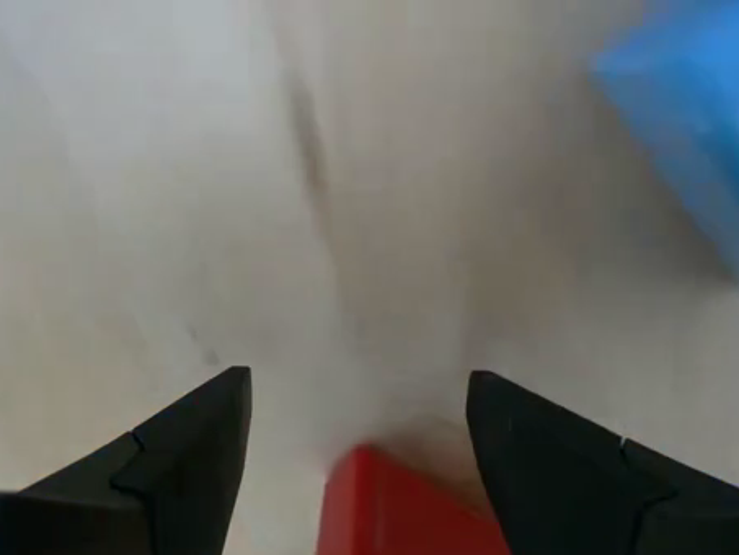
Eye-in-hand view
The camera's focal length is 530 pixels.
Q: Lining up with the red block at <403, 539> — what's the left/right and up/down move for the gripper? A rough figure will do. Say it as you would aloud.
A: Right one centimetre, down three centimetres
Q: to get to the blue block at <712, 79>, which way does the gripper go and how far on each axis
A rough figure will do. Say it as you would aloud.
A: Right four centimetres, up six centimetres, back two centimetres
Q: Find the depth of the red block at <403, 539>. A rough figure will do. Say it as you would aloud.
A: Eleven centimetres
